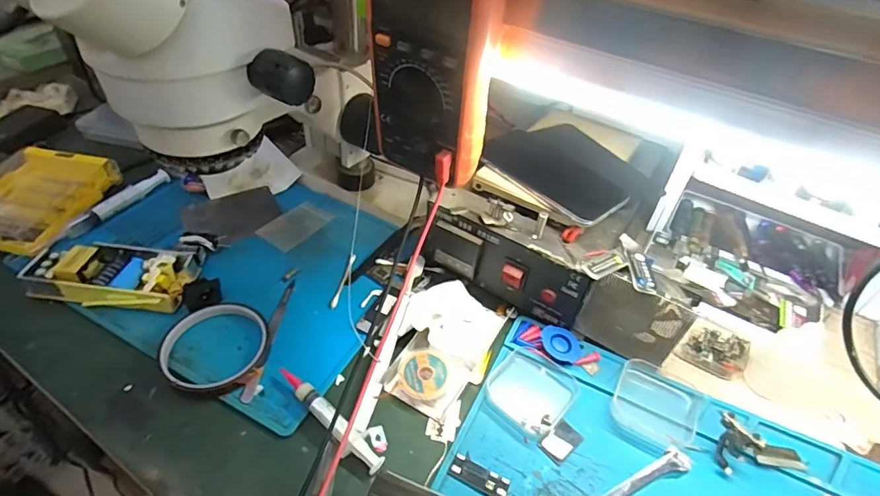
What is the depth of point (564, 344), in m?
0.421
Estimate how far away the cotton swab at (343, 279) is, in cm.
47.3
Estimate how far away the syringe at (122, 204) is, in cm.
52.0
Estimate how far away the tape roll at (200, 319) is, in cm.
40.1
